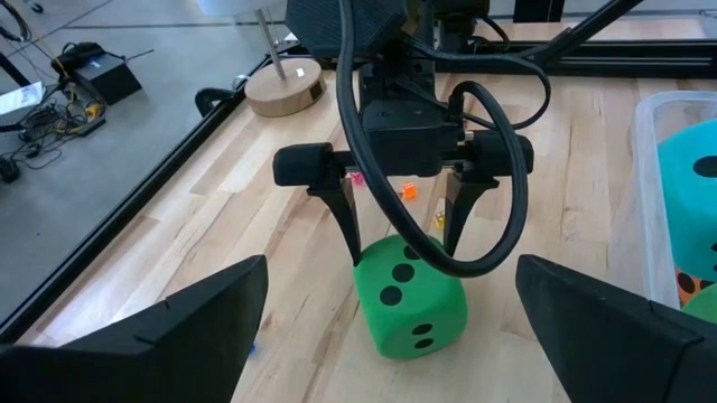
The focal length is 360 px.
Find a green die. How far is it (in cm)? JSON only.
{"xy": [415, 306], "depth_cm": 26.5}
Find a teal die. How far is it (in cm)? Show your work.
Pixel: (688, 150)
Edge pixels: (687, 129), (687, 273)
Apparent size = 273 - 129 = 144 px
True size ≈ 9.2 cm
Distance from the camera = focal length · true size / apparent size = 360 · 9.2 / 144 = 23.0 cm
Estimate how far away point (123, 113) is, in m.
2.733
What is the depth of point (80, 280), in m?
0.448
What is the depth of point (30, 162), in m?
2.519
